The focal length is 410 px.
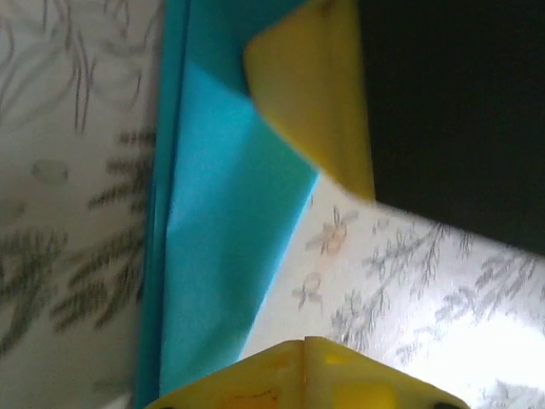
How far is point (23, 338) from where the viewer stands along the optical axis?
0.264 ft

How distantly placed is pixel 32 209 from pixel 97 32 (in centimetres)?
3.4

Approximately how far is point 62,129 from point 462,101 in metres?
0.067

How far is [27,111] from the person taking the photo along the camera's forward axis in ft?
0.239

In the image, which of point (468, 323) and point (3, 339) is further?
point (468, 323)

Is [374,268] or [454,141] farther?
[374,268]

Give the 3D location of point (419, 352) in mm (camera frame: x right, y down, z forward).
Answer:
(57, 58, 156)

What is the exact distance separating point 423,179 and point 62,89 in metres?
0.064

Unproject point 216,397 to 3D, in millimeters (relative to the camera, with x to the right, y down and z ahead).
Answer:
(-9, 32, 69)

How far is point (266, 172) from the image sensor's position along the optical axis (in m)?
0.100

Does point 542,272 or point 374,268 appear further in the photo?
point 542,272

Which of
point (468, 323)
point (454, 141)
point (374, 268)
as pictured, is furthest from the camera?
point (468, 323)

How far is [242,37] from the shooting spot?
0.289 feet

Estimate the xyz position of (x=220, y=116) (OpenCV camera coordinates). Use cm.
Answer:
(-1.1, -1.9, 9.0)

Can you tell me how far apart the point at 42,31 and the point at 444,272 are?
0.143 meters

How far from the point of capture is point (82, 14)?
0.243 ft

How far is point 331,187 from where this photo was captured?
113 mm

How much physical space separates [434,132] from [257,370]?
52 mm

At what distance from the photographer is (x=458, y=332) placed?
0.169 metres

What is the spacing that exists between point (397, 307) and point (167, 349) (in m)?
0.082

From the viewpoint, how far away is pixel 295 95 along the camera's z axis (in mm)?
73

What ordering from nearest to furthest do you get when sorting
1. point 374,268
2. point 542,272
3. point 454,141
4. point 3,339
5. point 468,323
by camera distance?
1. point 454,141
2. point 3,339
3. point 374,268
4. point 468,323
5. point 542,272

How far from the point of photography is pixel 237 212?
98 mm
